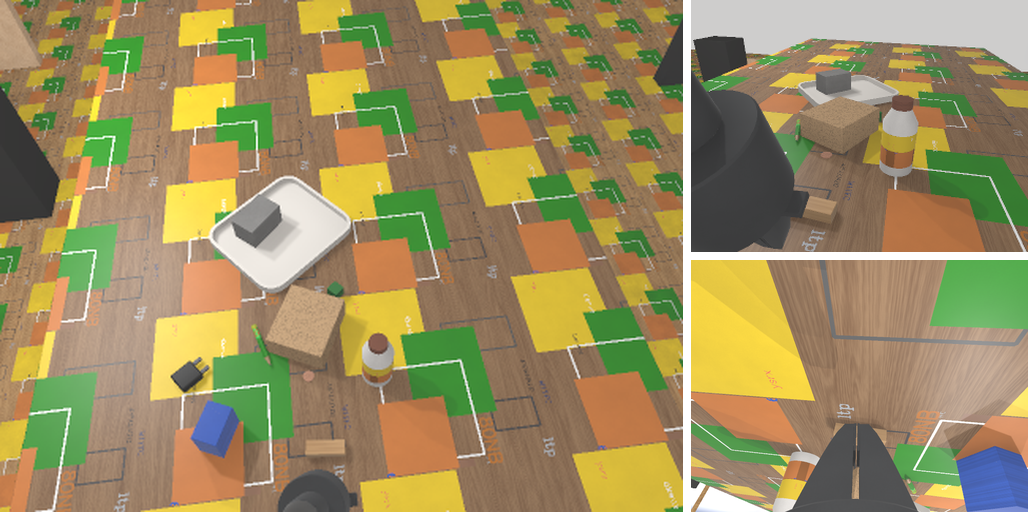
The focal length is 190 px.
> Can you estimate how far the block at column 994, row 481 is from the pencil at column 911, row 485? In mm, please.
173
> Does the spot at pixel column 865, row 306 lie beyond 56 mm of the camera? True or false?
True.
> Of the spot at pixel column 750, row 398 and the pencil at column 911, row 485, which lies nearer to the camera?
spot at pixel column 750, row 398
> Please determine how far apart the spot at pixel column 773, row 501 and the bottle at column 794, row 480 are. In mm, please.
657
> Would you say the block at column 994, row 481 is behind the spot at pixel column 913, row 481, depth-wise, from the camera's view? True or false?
False.
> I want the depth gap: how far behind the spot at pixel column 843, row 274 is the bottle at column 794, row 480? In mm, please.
182
